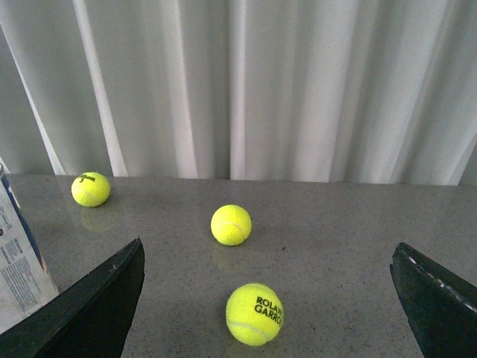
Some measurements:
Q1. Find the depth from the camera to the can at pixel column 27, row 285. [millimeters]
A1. 301 millimeters.

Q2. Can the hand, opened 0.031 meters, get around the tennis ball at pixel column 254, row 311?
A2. no

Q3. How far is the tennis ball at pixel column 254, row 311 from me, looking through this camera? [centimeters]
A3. Close to 32.7 centimeters.

